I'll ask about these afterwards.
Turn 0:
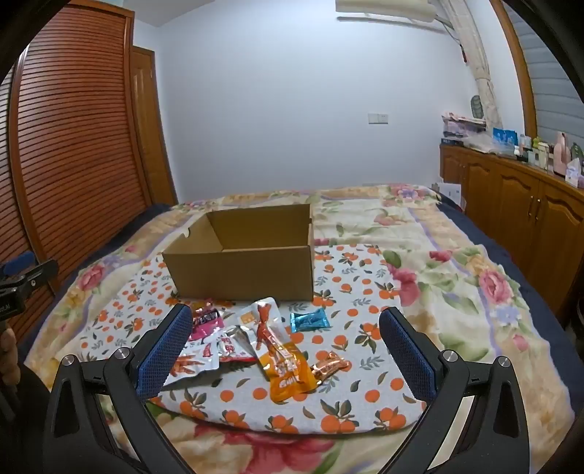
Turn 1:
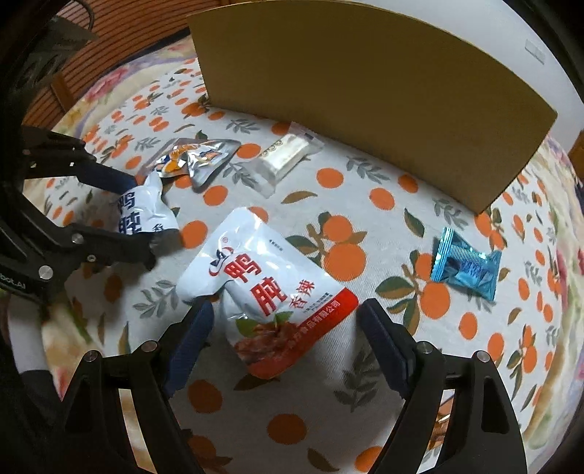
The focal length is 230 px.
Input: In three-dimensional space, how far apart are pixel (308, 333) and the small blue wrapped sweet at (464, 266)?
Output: Approx. 11 centimetres.
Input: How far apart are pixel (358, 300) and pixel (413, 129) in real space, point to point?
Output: Approx. 12 centimetres.
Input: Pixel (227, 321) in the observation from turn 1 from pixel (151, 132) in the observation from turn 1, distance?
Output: Approx. 24 centimetres.
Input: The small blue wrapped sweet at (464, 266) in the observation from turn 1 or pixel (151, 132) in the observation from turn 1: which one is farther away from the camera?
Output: Pixel (151, 132) in the observation from turn 1.
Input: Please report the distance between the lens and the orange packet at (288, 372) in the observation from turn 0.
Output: Approx. 27 centimetres.
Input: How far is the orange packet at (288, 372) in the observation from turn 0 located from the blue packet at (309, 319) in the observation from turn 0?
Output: Approx. 11 centimetres.
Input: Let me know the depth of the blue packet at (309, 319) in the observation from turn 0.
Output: Approx. 37 centimetres.
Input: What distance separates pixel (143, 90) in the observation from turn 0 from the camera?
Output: Approx. 137 centimetres.
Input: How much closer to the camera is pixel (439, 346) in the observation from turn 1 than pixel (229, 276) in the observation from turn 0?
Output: 32 centimetres.
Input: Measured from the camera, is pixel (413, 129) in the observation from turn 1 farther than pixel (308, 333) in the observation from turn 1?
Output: Yes.
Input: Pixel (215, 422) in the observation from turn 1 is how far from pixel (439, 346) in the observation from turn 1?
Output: Approx. 14 centimetres.
